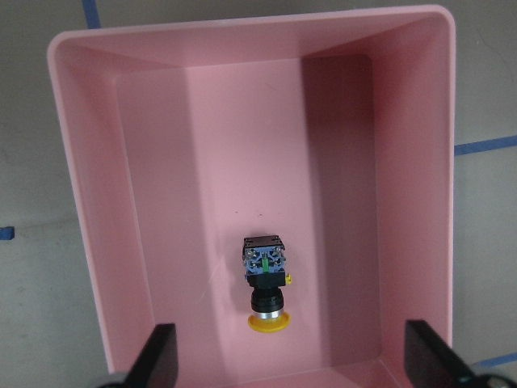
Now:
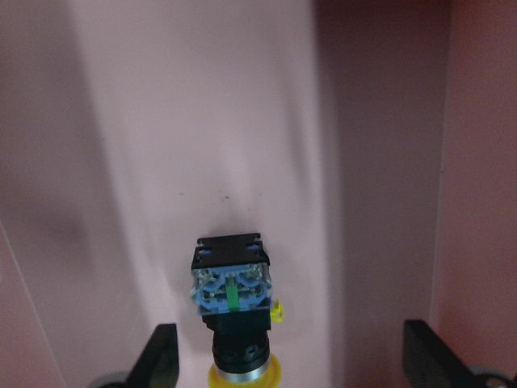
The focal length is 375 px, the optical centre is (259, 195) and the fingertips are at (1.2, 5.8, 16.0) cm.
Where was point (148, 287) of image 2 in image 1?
[214, 267]
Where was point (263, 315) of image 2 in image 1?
[281, 275]
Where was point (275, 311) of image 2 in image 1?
[287, 277]
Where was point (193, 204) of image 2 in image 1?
[243, 218]
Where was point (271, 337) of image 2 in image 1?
[284, 296]
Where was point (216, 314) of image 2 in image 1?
[256, 275]
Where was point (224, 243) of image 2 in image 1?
[260, 238]
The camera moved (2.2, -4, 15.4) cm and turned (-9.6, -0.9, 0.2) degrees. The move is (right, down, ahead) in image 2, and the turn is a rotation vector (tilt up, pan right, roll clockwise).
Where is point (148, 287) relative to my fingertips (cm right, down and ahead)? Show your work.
Same point in image 1: (214, 267)
Lens distortion: small
With the camera's turn undone = (214, 267) rotated by (9.6, 0.9, -0.2) degrees = (221, 203)
Disparity in y = 203 − 287 = -84 px
Pixels from centre = 203 − 195 = 8 px
Depth = (focal length × move down − pixels from centre × move ahead) / disparity = (375 × (-4) − 8 × 15.4) / (-84) = (-1500 − 123.2) / (-84) = -1623.2 / (-84) = 19.3 cm
Right of the camera = (x − centre x) × depth / focal length = (148 − 259) × 19.3 / 375 = -5.7 cm
Down from the camera = (y − centre y) × depth / focal length = (287 − 195) × 19.3 / 375 = 4.7 cm
Offset = (right, down, depth) − fingertips = (-5.7, 4.7, 19.3) − (1.2, 5.8, 16.0) = (-6.9, -1.1, 3.3) cm
Between the fingers? no
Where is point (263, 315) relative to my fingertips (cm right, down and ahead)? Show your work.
Same point in image 1: (281, 275)
Lens distortion: small
With the camera's turn undone = (281, 275) rotated by (9.6, 0.9, -0.2) degrees = (287, 211)
Disparity in y = 211 − 315 = -104 px
Pixels from centre = 211 − 195 = 16 px
Depth = (focal length × move down − pixels from centre × move ahead) / disparity = (375 × (-4) − 16 × 15.4) / (-104) = (-1500 − 246.4) / (-104) = -1746.4 / (-104) = 16.8 cm
Right of the camera = (x − centre x) × depth / focal length = (263 − 259) × 16.8 / 375 = 0.2 cm
Down from the camera = (y − centre y) × depth / focal length = (315 − 195) × 16.8 / 375 = 5.4 cm
Offset = (right, down, depth) − fingertips = (0.2, 5.4, 16.8) − (1.2, 5.8, 16.0) = (-1.0, -0.4, 0.8) cm
Between the fingers? maybe
